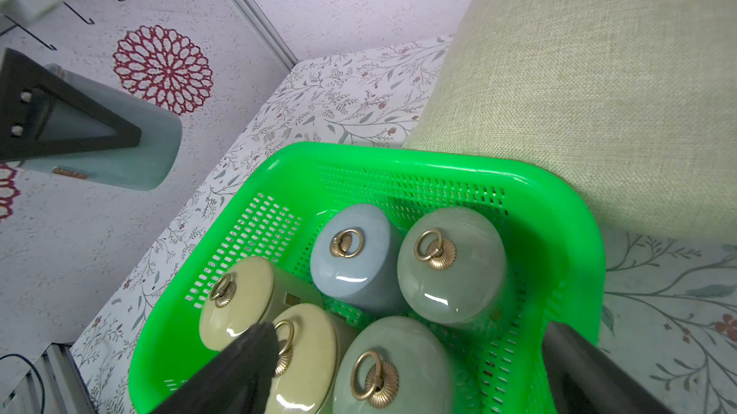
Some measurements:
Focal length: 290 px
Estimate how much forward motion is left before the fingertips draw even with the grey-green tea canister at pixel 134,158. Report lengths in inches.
5.8 in
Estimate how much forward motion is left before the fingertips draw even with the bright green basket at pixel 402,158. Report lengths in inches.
7.4 in
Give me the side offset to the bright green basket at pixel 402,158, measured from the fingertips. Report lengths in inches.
0.4 in to the left
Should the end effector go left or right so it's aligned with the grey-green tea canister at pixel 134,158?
Left
